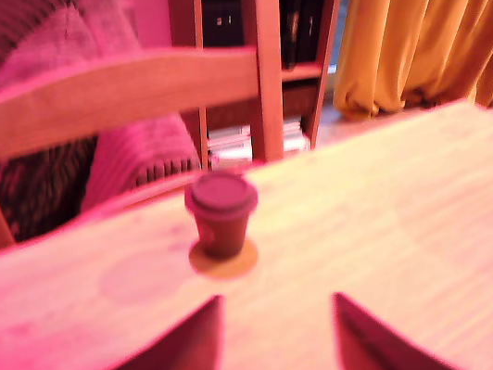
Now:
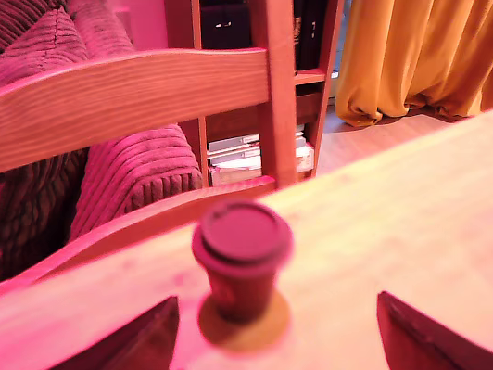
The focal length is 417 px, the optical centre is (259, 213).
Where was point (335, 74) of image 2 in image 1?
[334, 68]
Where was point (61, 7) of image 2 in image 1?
[71, 4]
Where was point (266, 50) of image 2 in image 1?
[256, 52]
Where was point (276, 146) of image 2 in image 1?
[265, 136]
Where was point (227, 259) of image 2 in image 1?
[209, 208]
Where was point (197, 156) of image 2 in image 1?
[197, 144]
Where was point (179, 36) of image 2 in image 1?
[181, 30]
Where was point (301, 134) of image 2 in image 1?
[299, 127]
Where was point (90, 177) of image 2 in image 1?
[99, 162]
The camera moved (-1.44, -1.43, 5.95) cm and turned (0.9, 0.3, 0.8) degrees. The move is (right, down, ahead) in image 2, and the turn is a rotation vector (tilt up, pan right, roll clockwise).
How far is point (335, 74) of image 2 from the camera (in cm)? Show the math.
Same point in image 1: (334, 68)
Lens distortion: small
With the camera's turn undone = (334, 68) rotated by (-0.9, -0.3, -0.8) degrees = (329, 74)
Parallax in x = 329 − 335 = -6 px, too small to triangulate
Depth ≈ 165.3 cm
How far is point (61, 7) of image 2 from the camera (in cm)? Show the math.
Same point in image 1: (71, 4)
Lens distortion: small
With the camera's turn undone = (71, 4) rotated by (-0.9, -0.3, -0.8) degrees = (67, 14)
Parallax in y = 14 − 7 = 7 px, too small to triangulate
Depth ≈ 80.5 cm
